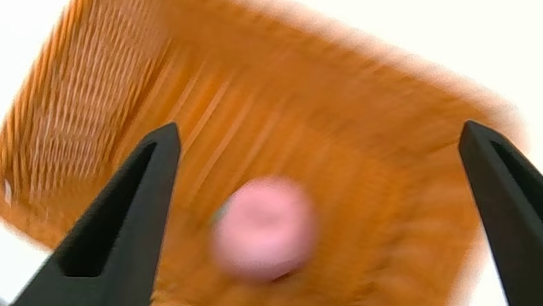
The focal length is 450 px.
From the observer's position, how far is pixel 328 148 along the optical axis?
34.7cm

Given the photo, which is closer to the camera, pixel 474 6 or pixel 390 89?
pixel 390 89

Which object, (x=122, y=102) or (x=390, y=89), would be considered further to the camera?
(x=122, y=102)

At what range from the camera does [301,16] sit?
0.375 meters

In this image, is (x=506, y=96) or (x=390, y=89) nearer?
(x=390, y=89)

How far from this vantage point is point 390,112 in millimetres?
305

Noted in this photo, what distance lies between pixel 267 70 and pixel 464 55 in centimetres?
15.8

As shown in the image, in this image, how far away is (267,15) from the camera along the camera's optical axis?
293 millimetres

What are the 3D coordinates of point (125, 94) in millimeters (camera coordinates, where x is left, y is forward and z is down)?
(113, 345, -45)

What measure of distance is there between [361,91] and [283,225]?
105 mm

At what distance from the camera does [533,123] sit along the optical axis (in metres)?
0.336

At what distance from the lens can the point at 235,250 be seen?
0.999 ft

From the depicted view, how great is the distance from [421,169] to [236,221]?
5.59 inches

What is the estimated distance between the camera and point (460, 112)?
10.82 inches

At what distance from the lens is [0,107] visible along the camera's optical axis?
1.274ft

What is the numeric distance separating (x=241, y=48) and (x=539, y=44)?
23.4cm

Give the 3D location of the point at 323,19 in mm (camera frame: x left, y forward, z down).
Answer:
(-44, 372, -110)

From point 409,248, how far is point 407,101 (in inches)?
3.98

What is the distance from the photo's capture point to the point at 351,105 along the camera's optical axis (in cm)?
32.0

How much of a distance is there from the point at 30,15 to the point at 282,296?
332 millimetres

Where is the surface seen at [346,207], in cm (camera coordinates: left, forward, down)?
(-5.6, 33.5, 4.1)
